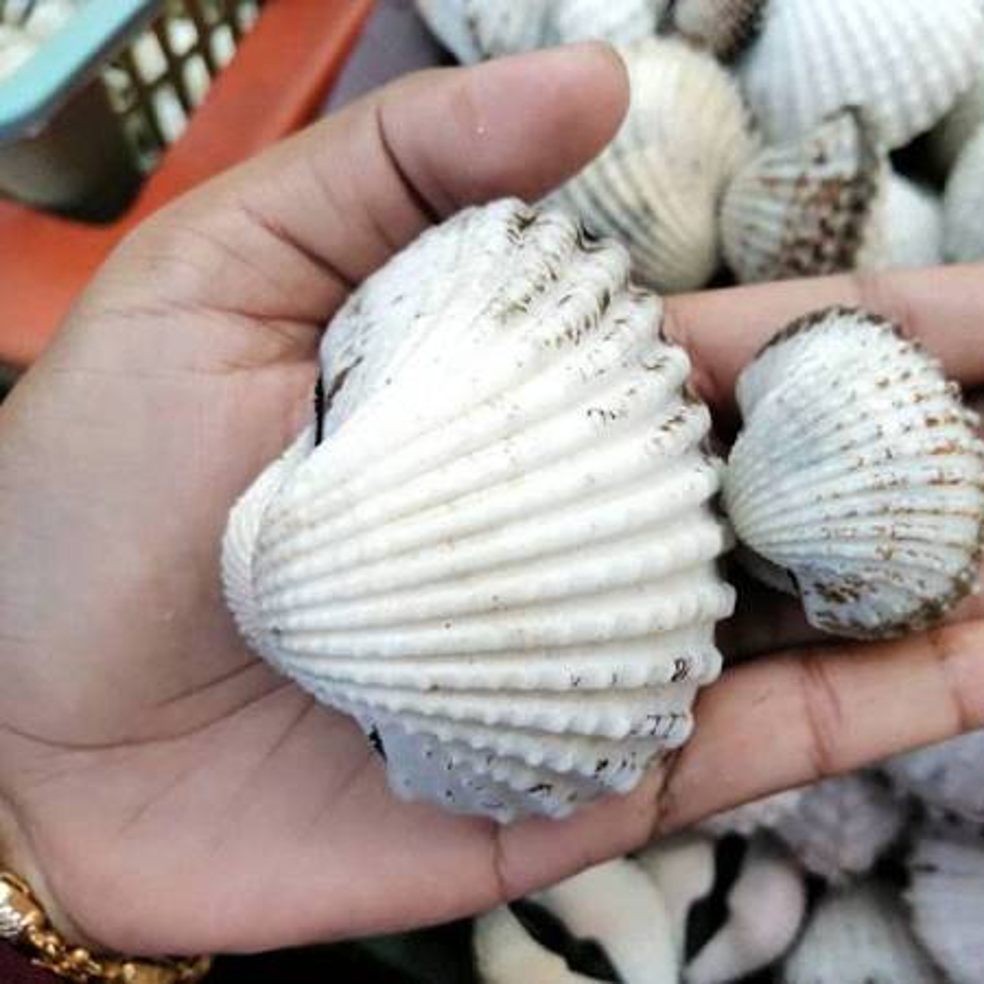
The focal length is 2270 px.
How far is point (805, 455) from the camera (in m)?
0.291
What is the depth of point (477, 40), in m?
0.385
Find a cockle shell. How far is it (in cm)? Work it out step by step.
Position in the image: (495, 521)
Edges: (495, 206), (499, 818)
Size in the image = √((499 - 495)² + (818 - 206)²) = 612 px
True size ≈ 7.3 cm
Depth = focal length · true size / size in the image = 2270 · 7.3 / 612 = 27.1 cm
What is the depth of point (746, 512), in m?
0.294
